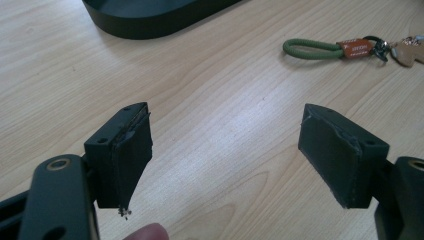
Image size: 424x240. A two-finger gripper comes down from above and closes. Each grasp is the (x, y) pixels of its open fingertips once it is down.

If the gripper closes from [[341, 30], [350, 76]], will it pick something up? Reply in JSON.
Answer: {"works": true}

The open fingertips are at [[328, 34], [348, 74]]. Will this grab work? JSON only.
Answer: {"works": true}

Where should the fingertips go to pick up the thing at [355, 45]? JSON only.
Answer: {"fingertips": [[333, 39], [343, 67]]}

